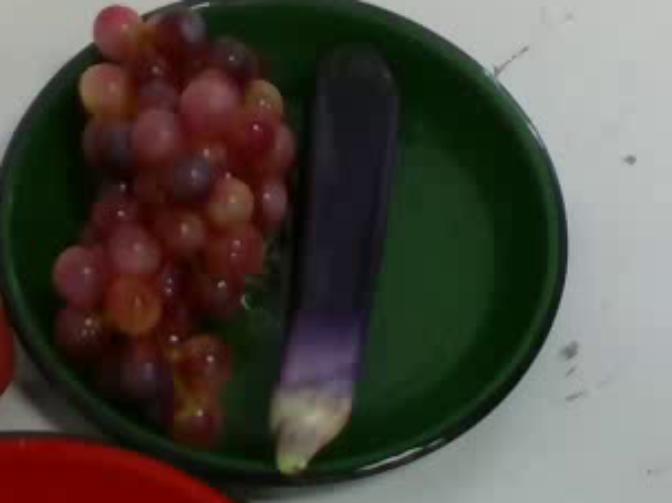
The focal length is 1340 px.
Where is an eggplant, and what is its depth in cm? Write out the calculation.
Position in the image: (352, 123)
Opposite edges: (297, 256), (378, 266)
Size in the image = √((378 - 297)² + (266 - 256)²) = 82 px
Actual size ≈ 3.1 cm
Depth = focal length · actual size / size in the image = 1340 · 3.1 / 82 = 50.7 cm
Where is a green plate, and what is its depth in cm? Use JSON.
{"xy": [477, 245], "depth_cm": 55.1}
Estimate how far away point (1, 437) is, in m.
0.47
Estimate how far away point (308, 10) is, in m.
0.55
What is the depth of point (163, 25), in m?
0.52
